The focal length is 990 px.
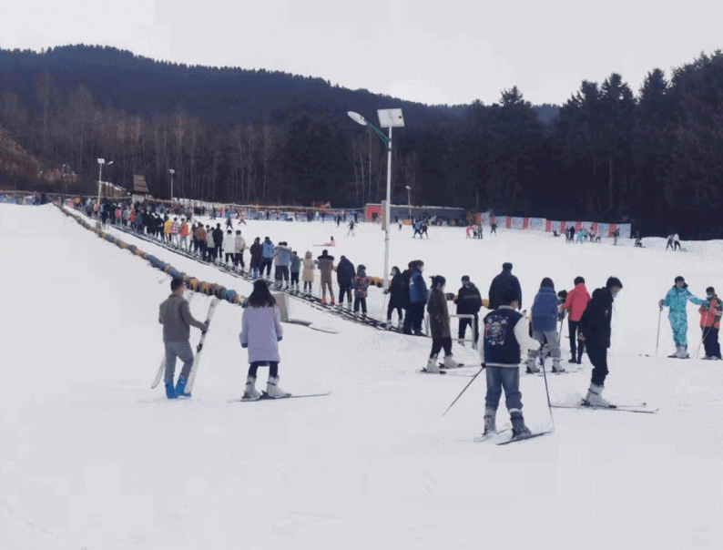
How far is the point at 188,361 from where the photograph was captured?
36.9 feet

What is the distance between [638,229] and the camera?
7256 cm

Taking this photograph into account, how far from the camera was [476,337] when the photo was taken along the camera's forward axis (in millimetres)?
17031

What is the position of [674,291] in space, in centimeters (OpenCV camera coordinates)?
(575, 31, 1822)

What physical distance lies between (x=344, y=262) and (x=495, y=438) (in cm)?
1510

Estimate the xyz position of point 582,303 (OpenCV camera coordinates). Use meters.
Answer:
(3.40, 0.44, 15.26)

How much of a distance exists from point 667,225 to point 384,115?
51634mm

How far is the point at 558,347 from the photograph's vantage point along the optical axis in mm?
14578

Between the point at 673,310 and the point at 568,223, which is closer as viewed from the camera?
the point at 673,310

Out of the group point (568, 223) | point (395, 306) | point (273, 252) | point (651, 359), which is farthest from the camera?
point (568, 223)

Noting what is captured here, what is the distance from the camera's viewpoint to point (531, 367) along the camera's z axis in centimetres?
1420

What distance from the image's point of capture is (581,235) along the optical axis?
61.8 meters

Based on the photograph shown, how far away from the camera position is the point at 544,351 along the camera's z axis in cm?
1495

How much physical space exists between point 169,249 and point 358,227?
135ft

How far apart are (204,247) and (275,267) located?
878cm

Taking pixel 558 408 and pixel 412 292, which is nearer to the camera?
pixel 558 408

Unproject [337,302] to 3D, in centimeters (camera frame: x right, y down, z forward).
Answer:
(-64, 73, 2612)

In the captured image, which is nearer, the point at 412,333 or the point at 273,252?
the point at 412,333

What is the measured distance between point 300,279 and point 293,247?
26.0 meters

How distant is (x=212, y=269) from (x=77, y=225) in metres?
27.0

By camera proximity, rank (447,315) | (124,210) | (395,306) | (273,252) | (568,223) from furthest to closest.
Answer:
(568,223) → (124,210) → (273,252) → (395,306) → (447,315)

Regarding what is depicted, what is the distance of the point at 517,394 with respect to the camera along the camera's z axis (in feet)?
28.9

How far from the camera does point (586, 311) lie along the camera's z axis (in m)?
10.8
